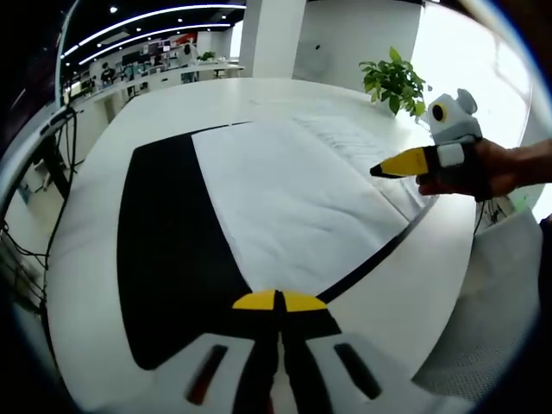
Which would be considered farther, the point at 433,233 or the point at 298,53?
the point at 298,53

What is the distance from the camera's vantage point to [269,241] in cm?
15.0

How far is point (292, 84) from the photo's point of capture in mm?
767

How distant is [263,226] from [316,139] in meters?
0.198

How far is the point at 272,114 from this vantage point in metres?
0.375

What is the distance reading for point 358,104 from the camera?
0.685 meters

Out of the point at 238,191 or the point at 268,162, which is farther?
the point at 268,162

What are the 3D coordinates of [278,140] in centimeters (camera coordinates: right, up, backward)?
(0.0, 10.5, -27.0)

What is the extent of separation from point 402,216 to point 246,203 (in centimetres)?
18.5

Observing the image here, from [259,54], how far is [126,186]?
2810mm

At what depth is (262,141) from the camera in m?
0.263

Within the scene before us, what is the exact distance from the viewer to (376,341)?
3.86 inches

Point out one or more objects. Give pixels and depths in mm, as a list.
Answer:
- black cover [168, 260]: 125 mm

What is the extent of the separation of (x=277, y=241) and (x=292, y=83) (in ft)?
3.203

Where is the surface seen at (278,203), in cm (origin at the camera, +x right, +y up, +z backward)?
(0.0, 0.4, -18.1)

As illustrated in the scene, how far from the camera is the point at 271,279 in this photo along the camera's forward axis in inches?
5.04

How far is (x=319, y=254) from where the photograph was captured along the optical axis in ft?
0.481

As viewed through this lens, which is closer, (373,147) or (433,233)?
(433,233)
